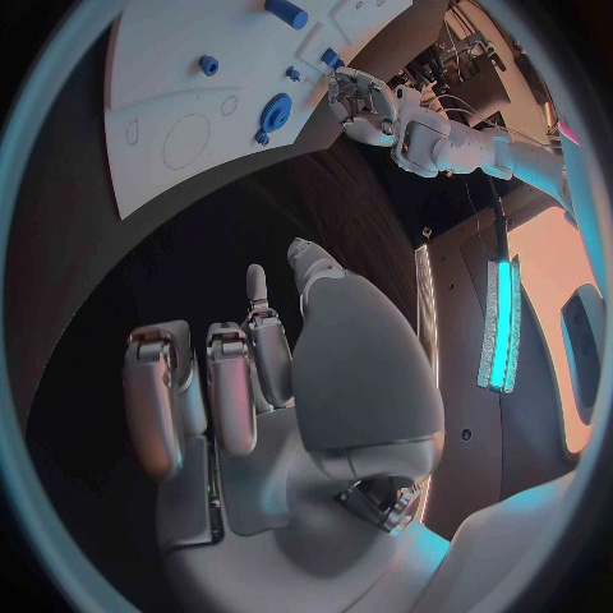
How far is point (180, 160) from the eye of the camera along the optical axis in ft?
0.489

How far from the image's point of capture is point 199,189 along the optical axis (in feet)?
0.721

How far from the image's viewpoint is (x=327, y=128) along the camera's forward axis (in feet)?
1.434

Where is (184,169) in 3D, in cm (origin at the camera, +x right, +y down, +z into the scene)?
(-15.2, -14.2, 16.6)

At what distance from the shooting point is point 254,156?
28.8 centimetres

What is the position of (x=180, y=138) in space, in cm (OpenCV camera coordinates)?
(-13.3, -14.7, 12.6)

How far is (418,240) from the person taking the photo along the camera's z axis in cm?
260.7

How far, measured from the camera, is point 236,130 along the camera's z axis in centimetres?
18.9

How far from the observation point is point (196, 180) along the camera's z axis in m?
0.203

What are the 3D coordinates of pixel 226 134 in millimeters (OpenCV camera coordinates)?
(-104, -190, 180)

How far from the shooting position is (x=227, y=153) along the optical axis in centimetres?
21.4

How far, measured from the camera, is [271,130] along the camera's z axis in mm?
225
